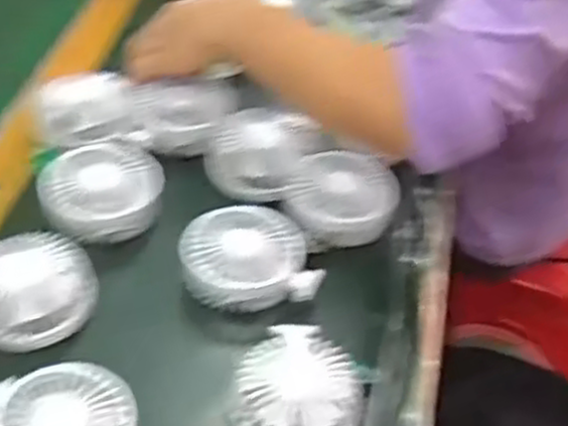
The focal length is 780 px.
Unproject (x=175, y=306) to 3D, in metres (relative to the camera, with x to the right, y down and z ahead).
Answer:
(-0.086, 0.075, 0.617)

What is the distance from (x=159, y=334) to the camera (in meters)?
0.596

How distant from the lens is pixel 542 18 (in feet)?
1.951

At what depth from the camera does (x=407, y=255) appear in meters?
0.705

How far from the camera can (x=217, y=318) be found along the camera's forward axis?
0.616m

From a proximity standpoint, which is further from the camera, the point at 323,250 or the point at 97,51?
the point at 97,51

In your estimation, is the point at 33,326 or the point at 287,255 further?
the point at 287,255

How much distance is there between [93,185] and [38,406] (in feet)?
0.714

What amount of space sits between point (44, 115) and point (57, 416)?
1.110 ft

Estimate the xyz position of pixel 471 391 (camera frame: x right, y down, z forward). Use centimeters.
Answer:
(19.4, 18.5, 79.2)

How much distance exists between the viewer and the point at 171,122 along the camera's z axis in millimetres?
743

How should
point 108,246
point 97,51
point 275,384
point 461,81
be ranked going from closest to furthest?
1. point 275,384
2. point 461,81
3. point 108,246
4. point 97,51

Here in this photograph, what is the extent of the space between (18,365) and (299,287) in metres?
0.223

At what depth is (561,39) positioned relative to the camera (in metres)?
0.613

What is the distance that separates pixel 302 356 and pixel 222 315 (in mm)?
95

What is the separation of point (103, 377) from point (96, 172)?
20.6 centimetres

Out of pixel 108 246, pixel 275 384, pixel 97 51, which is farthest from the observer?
pixel 97 51

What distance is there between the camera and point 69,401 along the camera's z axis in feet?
1.670

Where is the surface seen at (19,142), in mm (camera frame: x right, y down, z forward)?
(-242, -62, 732)

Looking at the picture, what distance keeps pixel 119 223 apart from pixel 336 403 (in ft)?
0.829

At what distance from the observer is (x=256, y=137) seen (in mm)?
739

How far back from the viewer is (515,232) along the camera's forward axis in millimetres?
893

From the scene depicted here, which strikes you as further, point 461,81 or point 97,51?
point 97,51
